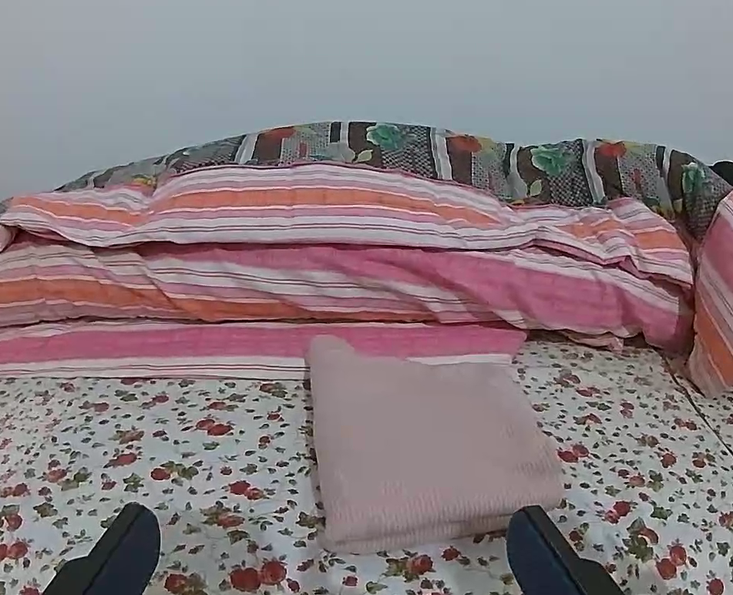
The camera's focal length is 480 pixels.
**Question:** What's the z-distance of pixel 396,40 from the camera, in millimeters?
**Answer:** 755 millimeters

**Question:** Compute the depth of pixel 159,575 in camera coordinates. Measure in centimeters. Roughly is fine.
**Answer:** 28 centimeters

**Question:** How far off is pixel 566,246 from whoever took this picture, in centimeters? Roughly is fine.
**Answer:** 65 centimeters

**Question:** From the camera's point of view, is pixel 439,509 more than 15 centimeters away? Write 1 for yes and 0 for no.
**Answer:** 1

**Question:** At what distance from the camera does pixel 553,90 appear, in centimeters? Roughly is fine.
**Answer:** 79 centimeters

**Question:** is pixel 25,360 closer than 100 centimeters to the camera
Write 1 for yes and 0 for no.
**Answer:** 1

